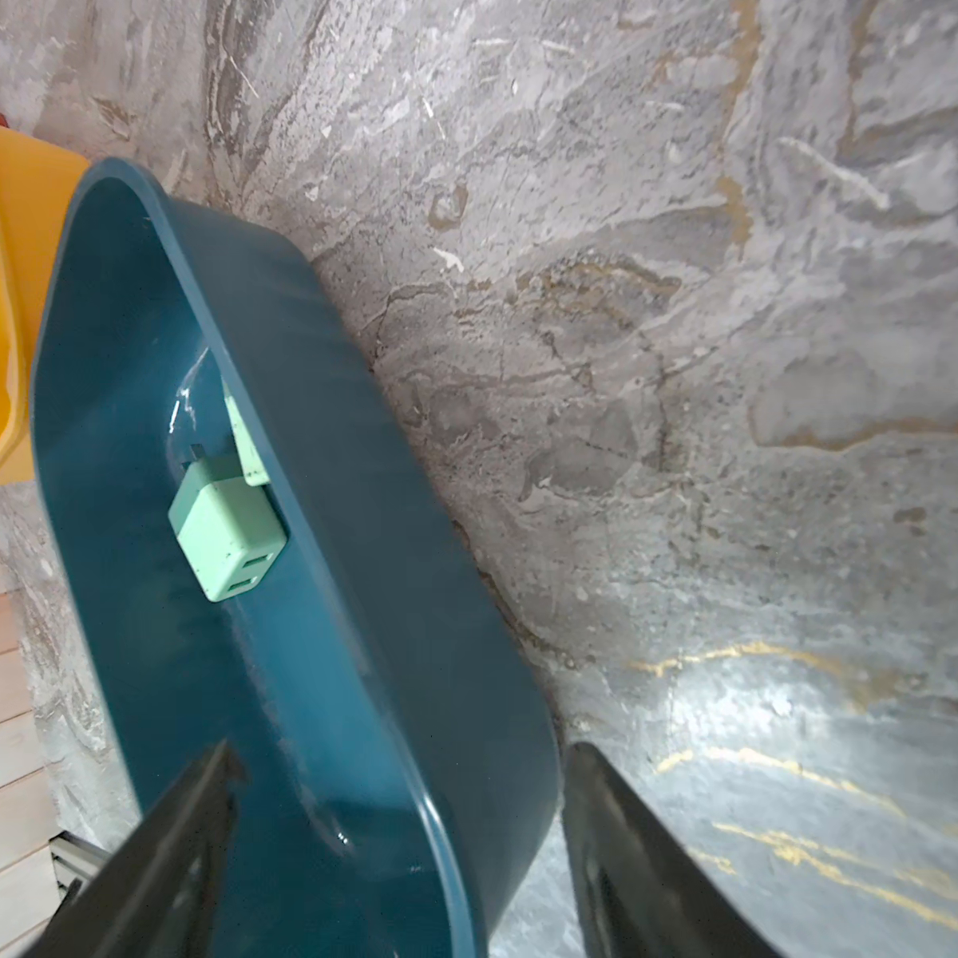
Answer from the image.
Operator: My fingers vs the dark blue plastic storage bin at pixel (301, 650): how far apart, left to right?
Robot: 47 millimetres left
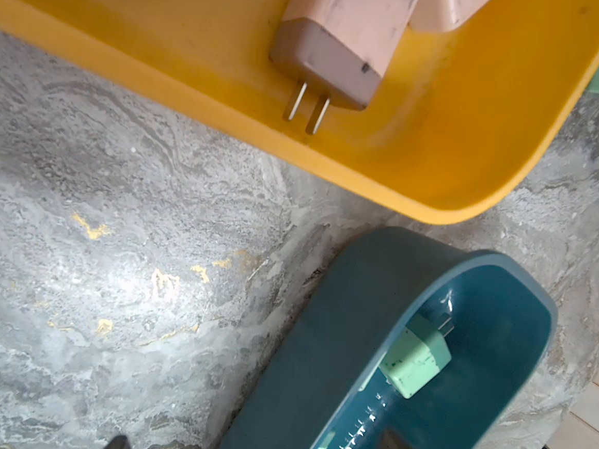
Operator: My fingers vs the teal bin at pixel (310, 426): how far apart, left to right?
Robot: 26 millimetres right
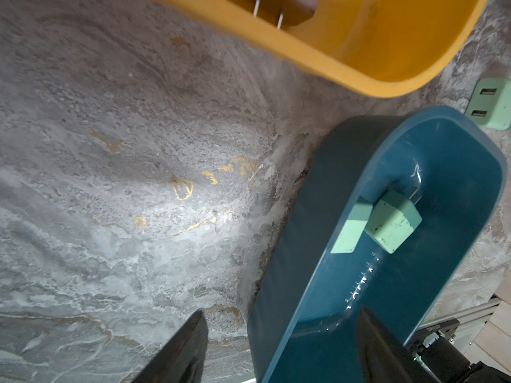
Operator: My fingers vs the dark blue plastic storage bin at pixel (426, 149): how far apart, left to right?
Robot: 126 millimetres right
